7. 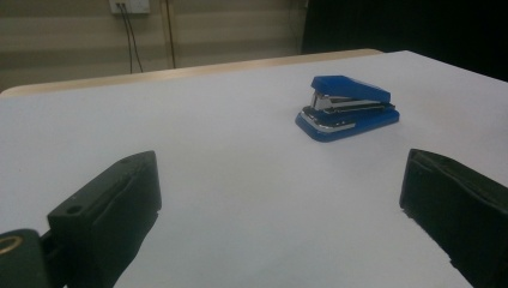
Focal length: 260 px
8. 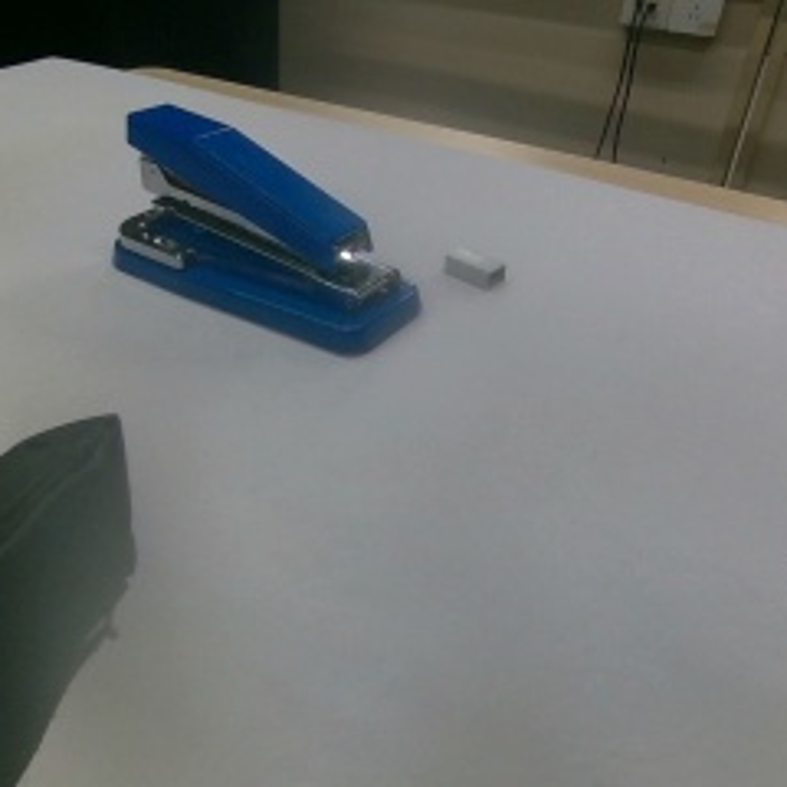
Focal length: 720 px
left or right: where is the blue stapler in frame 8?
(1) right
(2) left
(2) left

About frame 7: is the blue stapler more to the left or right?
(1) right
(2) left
(1) right

